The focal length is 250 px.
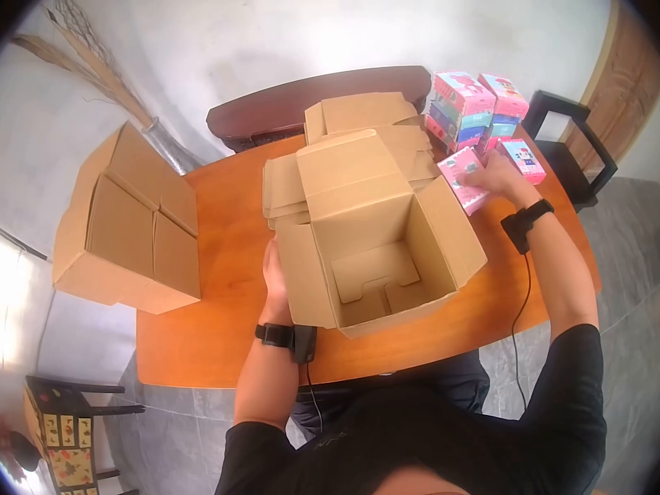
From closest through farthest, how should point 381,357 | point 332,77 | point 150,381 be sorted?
1. point 381,357
2. point 150,381
3. point 332,77

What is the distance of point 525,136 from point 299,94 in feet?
2.454

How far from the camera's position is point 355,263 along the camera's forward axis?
1.536 feet

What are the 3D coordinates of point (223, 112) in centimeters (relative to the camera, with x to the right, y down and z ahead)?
(-37.4, -48.1, 74.8)

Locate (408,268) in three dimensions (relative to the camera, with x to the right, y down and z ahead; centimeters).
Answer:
(14.2, 3.6, 44.4)

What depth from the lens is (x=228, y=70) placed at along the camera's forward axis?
26.09 inches

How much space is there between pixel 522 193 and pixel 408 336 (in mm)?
301

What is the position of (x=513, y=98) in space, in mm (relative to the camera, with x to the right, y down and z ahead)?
(364, -305, 338)

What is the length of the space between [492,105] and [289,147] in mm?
504

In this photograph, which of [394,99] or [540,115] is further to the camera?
[540,115]

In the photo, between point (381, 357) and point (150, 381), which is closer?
point (381, 357)

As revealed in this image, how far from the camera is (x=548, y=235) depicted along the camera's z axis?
24.7 cm

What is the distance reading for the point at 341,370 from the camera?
1.295ft

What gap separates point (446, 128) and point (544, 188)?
287 mm

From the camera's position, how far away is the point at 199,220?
575 millimetres

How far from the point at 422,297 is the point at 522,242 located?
8.01 inches

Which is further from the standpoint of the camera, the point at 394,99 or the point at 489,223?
the point at 394,99

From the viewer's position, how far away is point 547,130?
0.875 metres

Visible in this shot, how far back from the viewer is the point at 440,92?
16.08 inches

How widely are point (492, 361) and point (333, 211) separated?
1205mm

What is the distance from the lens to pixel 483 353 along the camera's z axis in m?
1.016

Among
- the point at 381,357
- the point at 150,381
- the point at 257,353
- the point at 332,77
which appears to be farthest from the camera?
the point at 332,77

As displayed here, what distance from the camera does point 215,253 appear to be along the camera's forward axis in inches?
20.76
